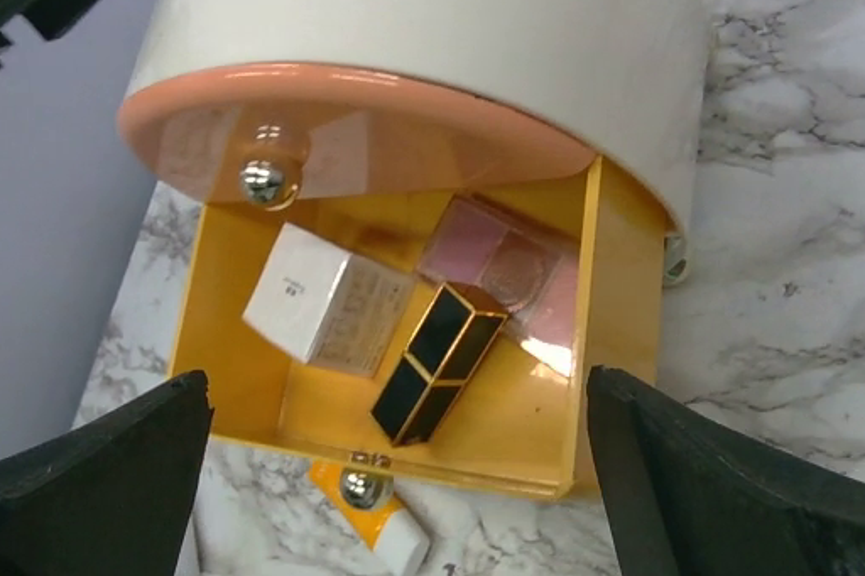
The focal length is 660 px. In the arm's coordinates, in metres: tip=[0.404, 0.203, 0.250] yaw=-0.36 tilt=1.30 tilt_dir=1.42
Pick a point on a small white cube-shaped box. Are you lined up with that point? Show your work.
Small white cube-shaped box: at (328, 304)
Where the gripper would land if lowered straight down: (702, 472)
Gap right in the picture: about -0.111 m
Gap up in the picture: about 0.070 m
Picture right, in the arm's axes = (cos(yaw), sin(yaw)) = (cos(-0.36), sin(-0.36)) = (0.936, -0.352)
Picture up, in the arm's axes = (-sin(yaw), cos(yaw)) = (0.352, 0.936)
Move = gap right * picture right + gap up * picture up = -0.111 * (0.936, -0.352) + 0.070 * (0.352, 0.936) = (-0.079, 0.105) m
Goal = tip + move = (0.404, 0.203) + (-0.079, 0.105) = (0.325, 0.308) m
Length of the move = sqrt((-0.079)^2 + 0.105^2) = 0.131 m
Lined up (within 0.02 m)? 0.131 >= 0.02, so no
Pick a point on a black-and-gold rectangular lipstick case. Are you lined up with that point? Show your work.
Black-and-gold rectangular lipstick case: at (463, 320)
Where the gripper would land if lowered straight down: (702, 472)
Gap right in the picture: about -0.050 m
Gap up in the picture: about 0.054 m
Picture right, in the arm's axes = (cos(yaw), sin(yaw)) = (cos(-0.36), sin(-0.36)) = (0.936, -0.352)
Picture up, in the arm's axes = (-sin(yaw), cos(yaw)) = (0.352, 0.936)
Move = gap right * picture right + gap up * picture up = -0.050 * (0.936, -0.352) + 0.054 * (0.352, 0.936) = (-0.028, 0.068) m
Goal = tip + move = (0.404, 0.203) + (-0.028, 0.068) = (0.376, 0.271) m
Length of the move = sqrt((-0.028)^2 + 0.068^2) = 0.074 m
Lined up (within 0.02 m)? 0.074 >= 0.02, so no
